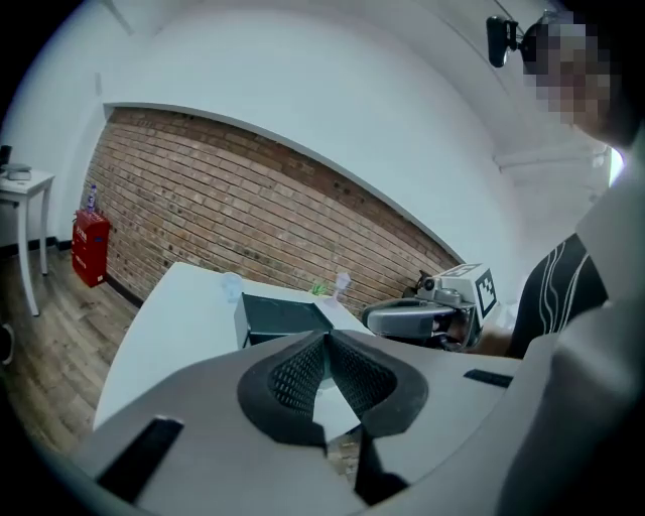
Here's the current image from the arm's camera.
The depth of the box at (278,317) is 33.9 centimetres.
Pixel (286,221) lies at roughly 81.9 centimetres from the camera.
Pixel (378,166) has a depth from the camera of 73.3 centimetres.
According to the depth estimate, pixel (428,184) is 82.4 centimetres from the camera.
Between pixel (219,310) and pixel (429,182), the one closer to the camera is pixel (219,310).
